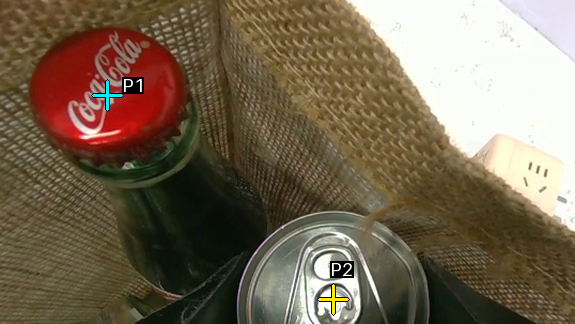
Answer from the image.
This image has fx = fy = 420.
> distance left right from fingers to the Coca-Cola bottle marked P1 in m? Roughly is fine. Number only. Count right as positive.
-0.04
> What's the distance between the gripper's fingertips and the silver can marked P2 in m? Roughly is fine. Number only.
0.04
